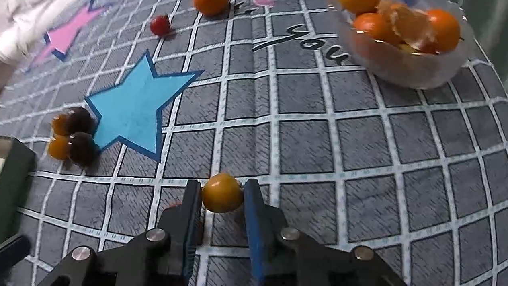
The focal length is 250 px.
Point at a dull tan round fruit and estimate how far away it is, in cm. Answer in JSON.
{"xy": [221, 191], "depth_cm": 11.8}
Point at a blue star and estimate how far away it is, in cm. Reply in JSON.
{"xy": [127, 110], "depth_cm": 21.1}
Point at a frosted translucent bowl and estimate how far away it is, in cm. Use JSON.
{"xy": [408, 69], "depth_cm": 12.1}
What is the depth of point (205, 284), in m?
0.119
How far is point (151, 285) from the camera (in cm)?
5.8
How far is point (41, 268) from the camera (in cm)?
14.4
